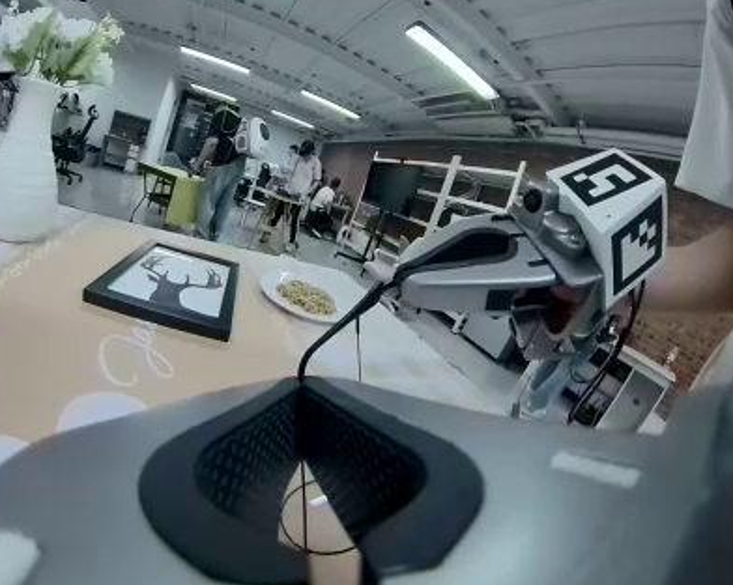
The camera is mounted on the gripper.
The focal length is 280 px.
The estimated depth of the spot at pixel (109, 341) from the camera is 17.5 centimetres.
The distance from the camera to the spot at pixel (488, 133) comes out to 376.9 centimetres.
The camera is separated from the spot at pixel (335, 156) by 469.4 centimetres.
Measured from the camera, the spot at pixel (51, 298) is 16.3 centimetres away.
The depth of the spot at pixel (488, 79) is 264.5 centimetres.
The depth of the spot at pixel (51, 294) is 16.5 centimetres.
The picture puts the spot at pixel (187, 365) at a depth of 20.7 centimetres.
